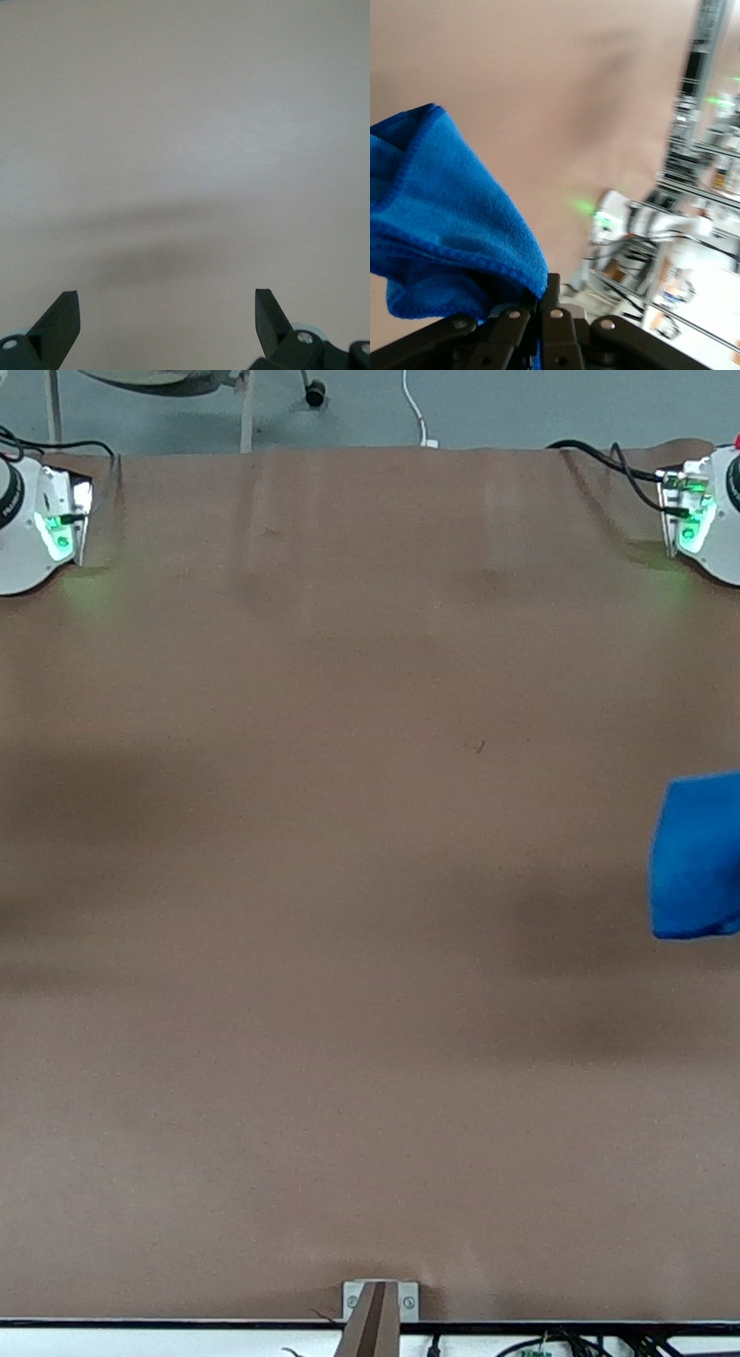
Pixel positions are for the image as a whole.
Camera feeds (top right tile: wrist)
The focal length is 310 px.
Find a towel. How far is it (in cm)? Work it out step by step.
Pixel: (433, 215)
Edges: (370, 272), (495, 181)
Apparent size = √((495 - 370)² + (272 - 181)²) = 155 px
Actual size ≈ 6.6 cm
Depth = focal length · actual size / apparent size = 310 · 6.6 / 155 = 13.2 cm
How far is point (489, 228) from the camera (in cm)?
13.5
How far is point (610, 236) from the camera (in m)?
1.24
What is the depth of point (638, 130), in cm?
126.2
